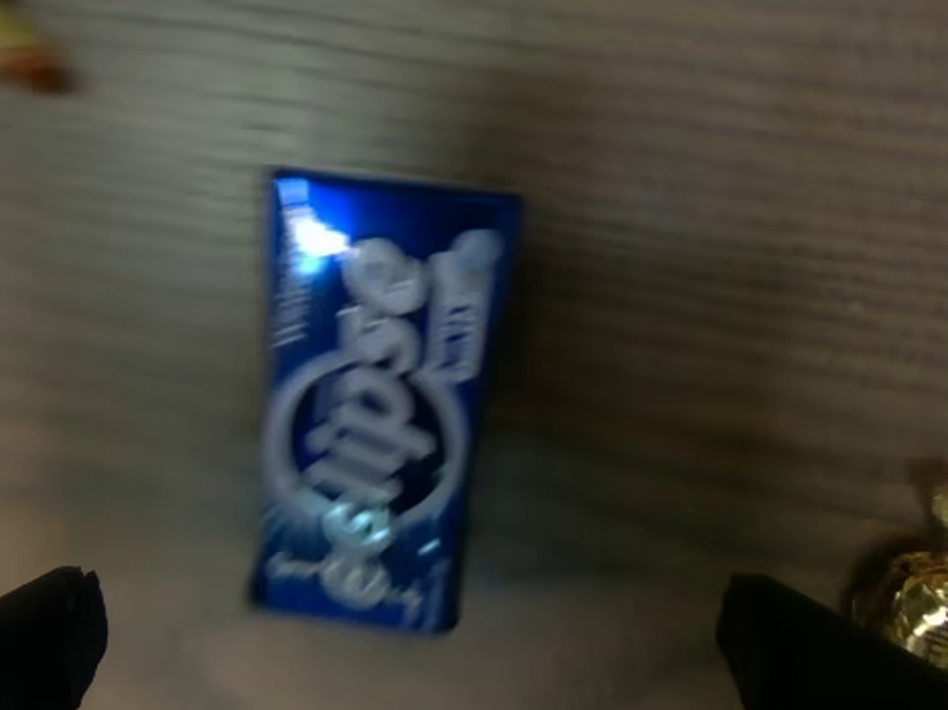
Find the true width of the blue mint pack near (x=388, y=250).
0.033m
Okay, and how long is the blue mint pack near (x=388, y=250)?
0.073m
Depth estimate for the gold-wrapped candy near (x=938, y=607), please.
0.123m
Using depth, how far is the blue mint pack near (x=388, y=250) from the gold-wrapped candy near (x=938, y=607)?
0.121m
